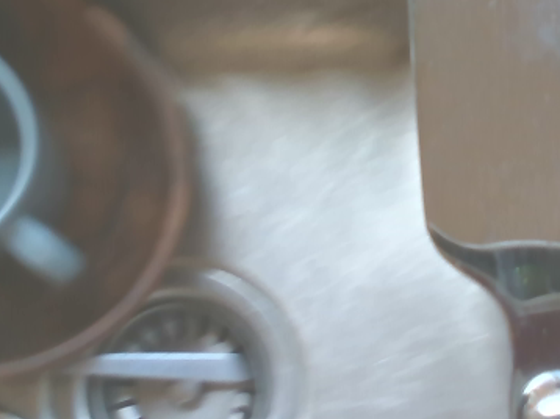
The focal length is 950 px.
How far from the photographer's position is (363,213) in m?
0.433

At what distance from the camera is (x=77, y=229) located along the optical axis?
1.404 feet

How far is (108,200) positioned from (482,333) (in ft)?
0.581

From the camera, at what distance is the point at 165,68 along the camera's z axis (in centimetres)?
44.8

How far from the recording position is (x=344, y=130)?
0.440 m

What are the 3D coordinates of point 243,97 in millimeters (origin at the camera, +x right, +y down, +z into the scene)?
(-17, -53, 446)

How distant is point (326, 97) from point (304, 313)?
0.101 meters

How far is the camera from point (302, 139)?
44.1 centimetres

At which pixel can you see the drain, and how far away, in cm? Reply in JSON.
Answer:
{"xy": [175, 394], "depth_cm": 42.9}

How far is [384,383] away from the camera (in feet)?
1.377

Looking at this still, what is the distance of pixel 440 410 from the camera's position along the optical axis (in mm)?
417

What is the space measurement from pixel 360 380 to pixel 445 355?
0.039m

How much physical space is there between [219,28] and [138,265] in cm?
12.0

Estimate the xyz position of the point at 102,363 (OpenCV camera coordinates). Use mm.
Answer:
(-79, 68, 430)

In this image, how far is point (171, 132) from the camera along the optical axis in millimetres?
415
